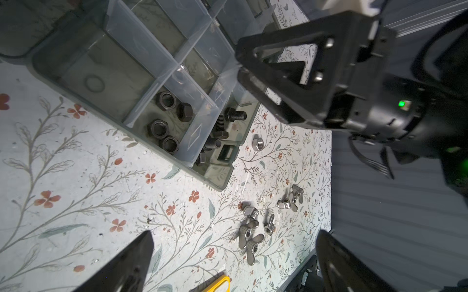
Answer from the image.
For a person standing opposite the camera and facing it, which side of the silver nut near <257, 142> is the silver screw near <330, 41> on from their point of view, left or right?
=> left
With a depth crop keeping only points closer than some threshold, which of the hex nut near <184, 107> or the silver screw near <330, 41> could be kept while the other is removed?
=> the silver screw
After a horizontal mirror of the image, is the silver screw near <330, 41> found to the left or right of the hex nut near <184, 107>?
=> left
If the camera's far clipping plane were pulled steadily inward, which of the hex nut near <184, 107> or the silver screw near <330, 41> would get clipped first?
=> the hex nut
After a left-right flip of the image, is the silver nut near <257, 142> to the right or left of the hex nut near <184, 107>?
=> left
